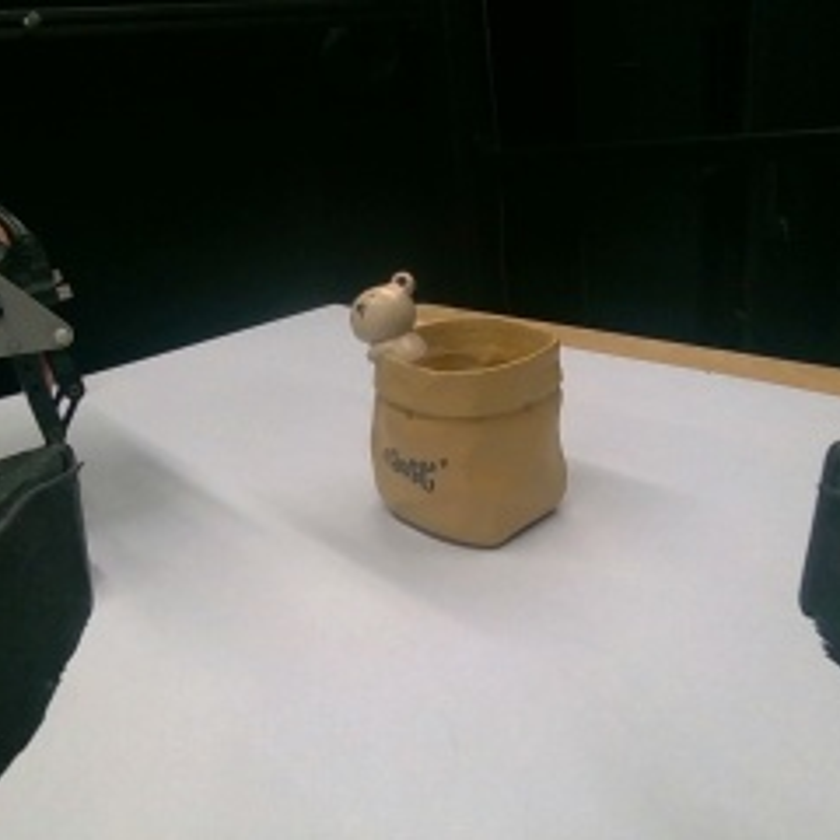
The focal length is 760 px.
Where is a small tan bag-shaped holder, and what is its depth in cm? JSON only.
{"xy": [463, 435], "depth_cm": 29.2}
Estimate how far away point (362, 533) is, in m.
0.335
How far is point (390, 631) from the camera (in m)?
0.268
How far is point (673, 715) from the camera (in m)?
0.216
